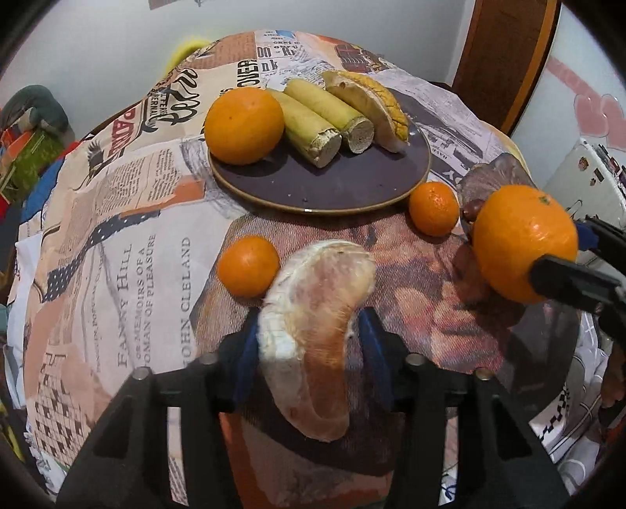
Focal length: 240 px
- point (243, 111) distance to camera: 14.4 centimetres
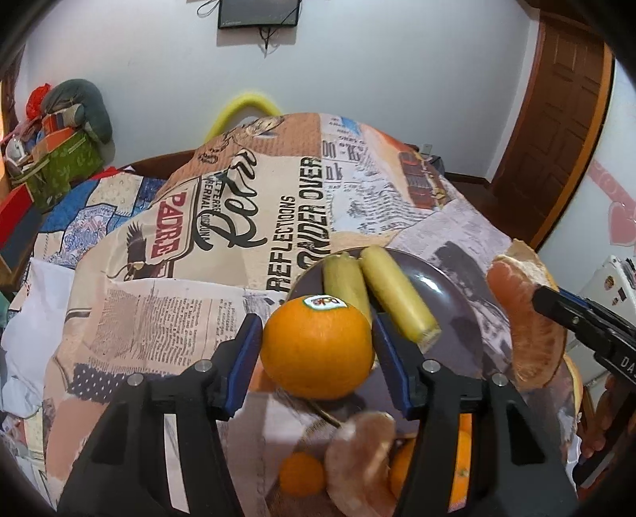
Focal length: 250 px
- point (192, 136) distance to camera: 117.2 centimetres
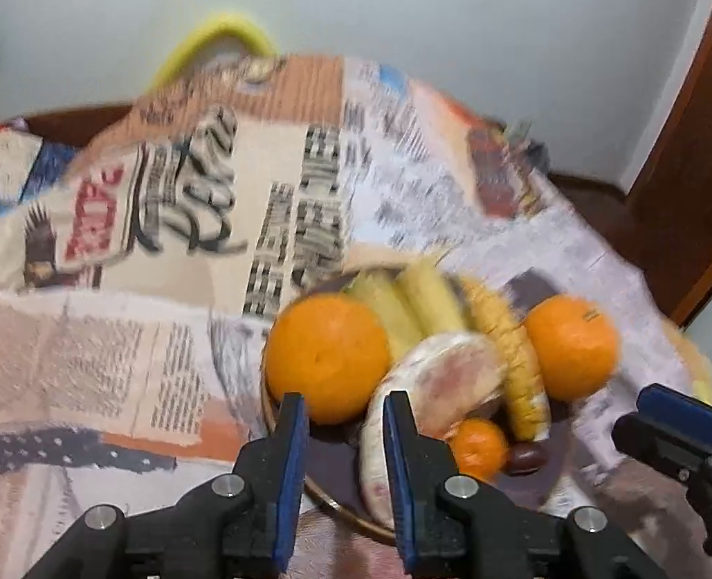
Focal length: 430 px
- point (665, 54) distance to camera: 149.3 centimetres
